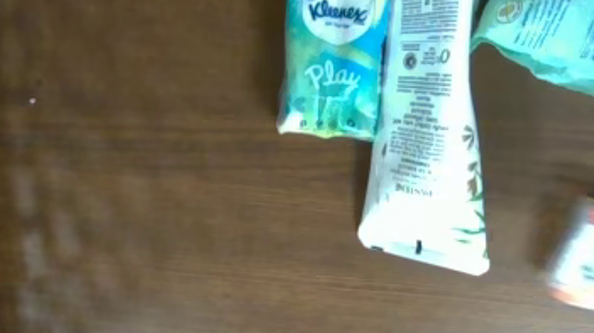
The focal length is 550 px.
Which would the camera see as farther away: point (527, 0) or point (38, 320)?
=> point (38, 320)
Is point (247, 300) more than 20 cm from where the picture was taken? True or false?
=> True
Depth to point (66, 117), please. Measure in cm.
=> 32.8
Tell me how far into the scene point (476, 267) sits, measured from the camera. Measure in cm.
=> 28.5
So how far is point (66, 117) from point (566, 225), in cm?
=> 29.4
Quick check: how far is point (83, 53) from point (247, 300), in cm?
=> 17.1
Using depth, how far is point (38, 320) from point (476, 267), in cm?
=> 26.9
Estimate the camera's range to point (566, 225). Measure in cm.
=> 30.3
